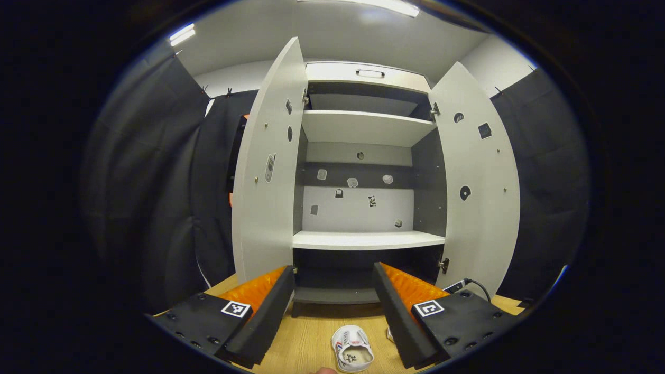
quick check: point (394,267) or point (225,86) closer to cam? point (394,267)
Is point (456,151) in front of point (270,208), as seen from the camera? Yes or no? no
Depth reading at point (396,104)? about 63.2 cm
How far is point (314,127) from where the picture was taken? about 63.5 cm
